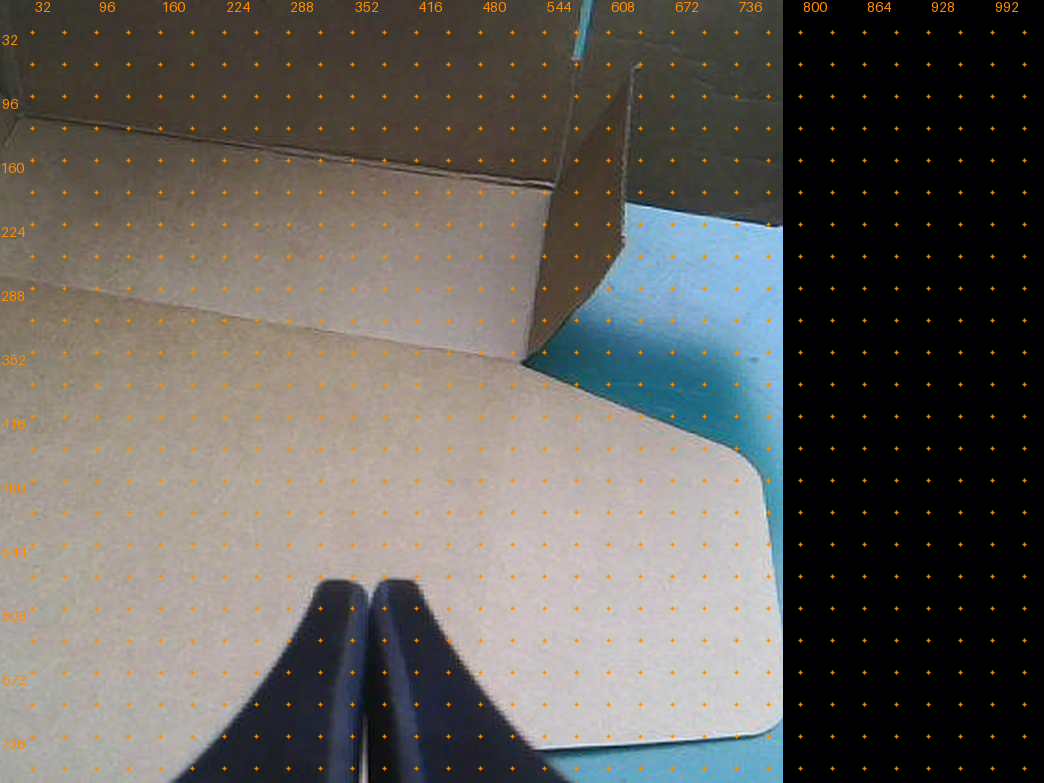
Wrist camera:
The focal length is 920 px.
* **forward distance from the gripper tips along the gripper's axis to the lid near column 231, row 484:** 210 millimetres
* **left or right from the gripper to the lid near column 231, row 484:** left
